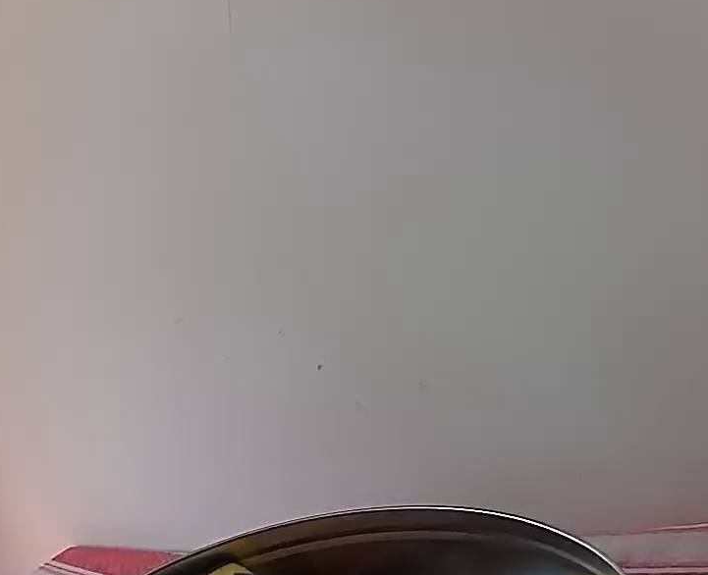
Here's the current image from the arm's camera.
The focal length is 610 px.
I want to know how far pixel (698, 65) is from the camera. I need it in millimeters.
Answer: Its depth is about 291mm.
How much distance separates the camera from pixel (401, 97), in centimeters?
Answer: Estimated at 36.7cm.
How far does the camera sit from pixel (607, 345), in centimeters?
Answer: Roughly 32.7cm from the viewpoint.
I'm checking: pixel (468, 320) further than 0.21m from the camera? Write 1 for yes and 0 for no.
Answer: 1
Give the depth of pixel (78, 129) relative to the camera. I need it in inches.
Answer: About 19.3in from the camera.
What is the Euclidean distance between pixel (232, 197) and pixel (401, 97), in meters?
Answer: It comes to 0.138m.
